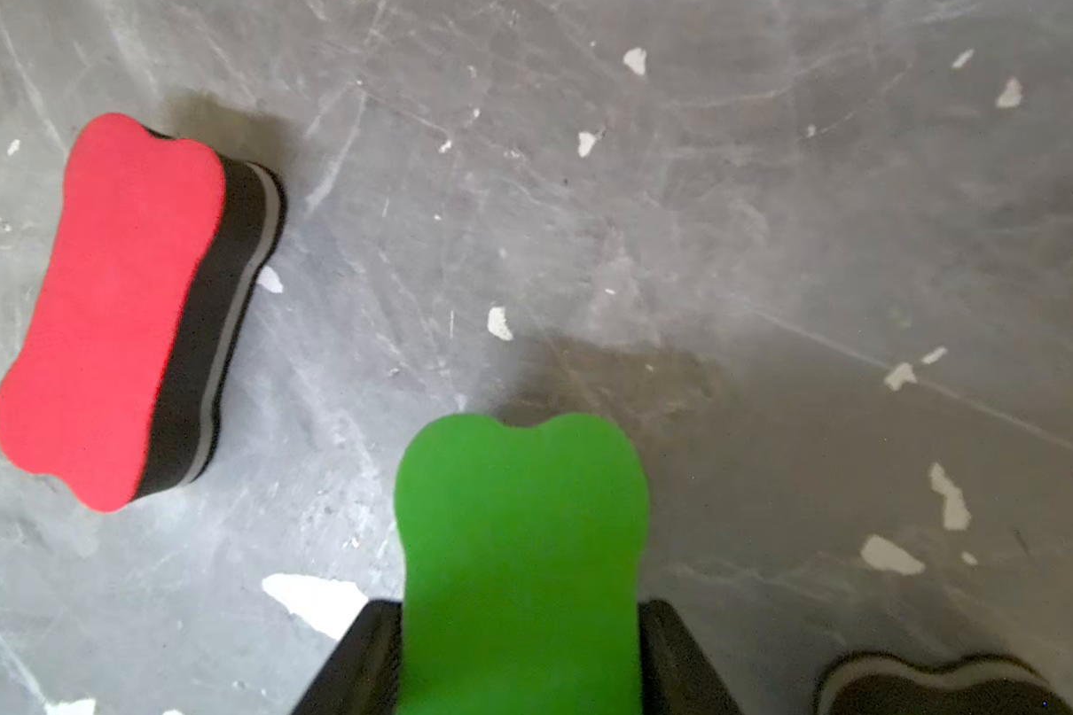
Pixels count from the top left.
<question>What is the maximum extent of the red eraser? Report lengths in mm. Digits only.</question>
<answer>70</answer>
